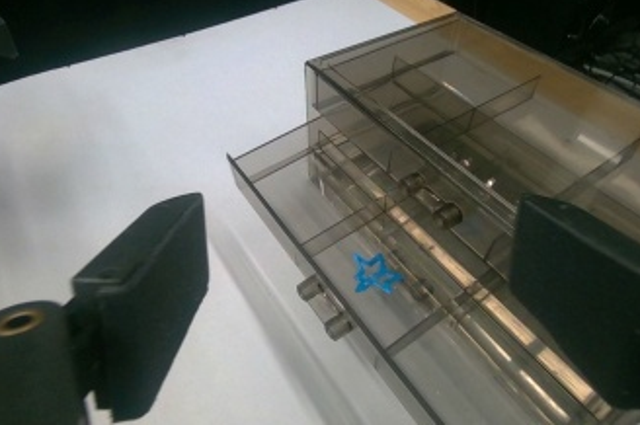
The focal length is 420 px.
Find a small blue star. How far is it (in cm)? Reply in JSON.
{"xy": [385, 277], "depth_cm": 27.5}
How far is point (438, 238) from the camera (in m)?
0.221
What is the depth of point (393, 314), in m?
0.261
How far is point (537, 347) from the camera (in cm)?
20.0
